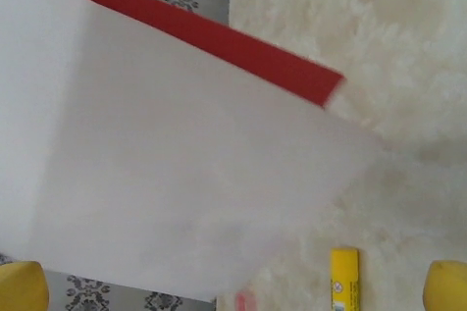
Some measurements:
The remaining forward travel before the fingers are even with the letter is 0.04 meters.
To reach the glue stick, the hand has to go right.
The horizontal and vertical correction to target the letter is 0.04 meters left and 0.02 meters up.
